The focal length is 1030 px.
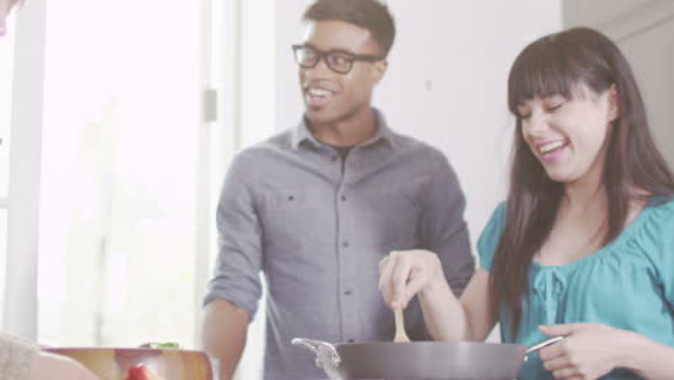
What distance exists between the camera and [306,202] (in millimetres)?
2400

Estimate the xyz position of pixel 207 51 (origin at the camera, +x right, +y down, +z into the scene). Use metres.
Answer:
(-0.36, -0.38, 2.84)

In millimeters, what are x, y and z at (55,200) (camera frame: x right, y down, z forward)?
(-712, 27, 2573)

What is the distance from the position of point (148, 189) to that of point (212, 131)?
24 centimetres

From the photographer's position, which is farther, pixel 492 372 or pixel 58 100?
pixel 58 100

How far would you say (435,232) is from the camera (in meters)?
2.49

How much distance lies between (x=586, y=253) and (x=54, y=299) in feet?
4.82

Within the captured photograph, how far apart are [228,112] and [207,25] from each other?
0.86ft

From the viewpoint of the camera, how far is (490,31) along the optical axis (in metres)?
2.94

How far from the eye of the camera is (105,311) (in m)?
2.59

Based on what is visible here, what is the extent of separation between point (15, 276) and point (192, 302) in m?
0.46

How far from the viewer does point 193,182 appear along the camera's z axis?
2760mm

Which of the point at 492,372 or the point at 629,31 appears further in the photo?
the point at 629,31

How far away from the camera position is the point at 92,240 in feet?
8.52

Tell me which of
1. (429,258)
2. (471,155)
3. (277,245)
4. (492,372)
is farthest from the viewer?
(471,155)

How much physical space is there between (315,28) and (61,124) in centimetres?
70

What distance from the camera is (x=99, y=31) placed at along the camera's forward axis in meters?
2.70

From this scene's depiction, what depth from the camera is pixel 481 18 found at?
9.66 feet

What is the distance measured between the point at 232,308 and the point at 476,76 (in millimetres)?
997

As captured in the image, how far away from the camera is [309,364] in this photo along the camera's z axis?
236 cm

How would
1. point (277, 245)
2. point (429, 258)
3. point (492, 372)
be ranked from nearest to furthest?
point (492, 372)
point (429, 258)
point (277, 245)

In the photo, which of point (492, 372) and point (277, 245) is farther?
point (277, 245)

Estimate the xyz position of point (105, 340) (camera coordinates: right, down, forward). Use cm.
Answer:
(-59, 38, 258)
